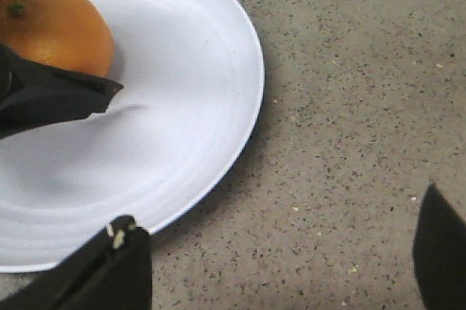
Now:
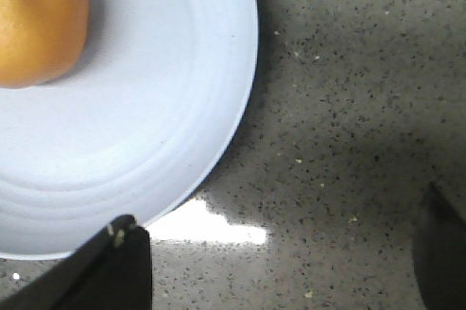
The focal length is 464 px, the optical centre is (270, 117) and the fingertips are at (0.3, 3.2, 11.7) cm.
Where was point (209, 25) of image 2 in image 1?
[217, 88]
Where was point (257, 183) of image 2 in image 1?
[252, 230]
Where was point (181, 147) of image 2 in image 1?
[179, 184]
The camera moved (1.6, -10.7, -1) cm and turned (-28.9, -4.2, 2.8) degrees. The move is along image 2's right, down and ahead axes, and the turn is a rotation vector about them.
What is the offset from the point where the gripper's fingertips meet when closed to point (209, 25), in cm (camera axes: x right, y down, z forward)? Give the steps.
Same point in image 1: (217, 88)
Lens distortion: small
With the camera's turn undone = (217, 88) rotated by (28.9, 4.2, -2.8) degrees = (237, -175)
Parallax in y = -175 − 25 = -200 px
Pixels from centre = -175 − 117 = -292 px
Depth = (focal length × move down − pixels from centre × move ahead) ÷ parallax = (464 × (-10.7) − (-292) × (-1)) ÷ (-200) = (-4964.8 − 292) ÷ (-200) = -5256.8 ÷ (-200) = 26.3 cm
Right of the camera = (x − centre x) × depth ÷ focal length = (209 − 270) × 26.3 ÷ 464 = -3.5 cm
Down from the camera = (y − centre y) × depth ÷ focal length = (25 − 117) × 26.3 ÷ 464 = -5.2 cm
From the fingertips = (right, down, depth) − fingertips = (-3.5, -5.2, 26.3) − (0.3, 3.2, 11.7) = (-3.8, -8.4, 14.6) cm
If I closed now, would that point be between the fingertips? no
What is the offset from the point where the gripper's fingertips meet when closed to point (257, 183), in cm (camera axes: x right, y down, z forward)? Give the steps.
Same point in image 1: (252, 230)
Lens distortion: small
With the camera's turn undone = (252, 230) rotated by (28.9, 4.2, -2.8) degrees = (286, -9)
Parallax in y = -9 − 183 = -192 px
Pixels from centre = -9 − 117 = -126 px
Depth = (focal length × move down − pixels from centre × move ahead) ÷ parallax = (464 × (-10.7) − (-126) × (-1)) ÷ (-192) = (-4964.8 − 126) ÷ (-192) = -5090.8 ÷ (-192) = 26.5 cm
Right of the camera = (x − centre x) × depth ÷ focal length = (257 − 270) × 26.5 ÷ 464 = -0.7 cm
Down from the camera = (y − centre y) × depth ÷ focal length = (183 − 117) × 26.5 ÷ 464 = 3.8 cm
From the fingertips = (right, down, depth) − fingertips = (-0.7, 3.8, 26.5) − (0.3, 3.2, 11.7) = (-1.0, 0.6, 14.8) cm
If I closed now, would that point be between the fingertips? no
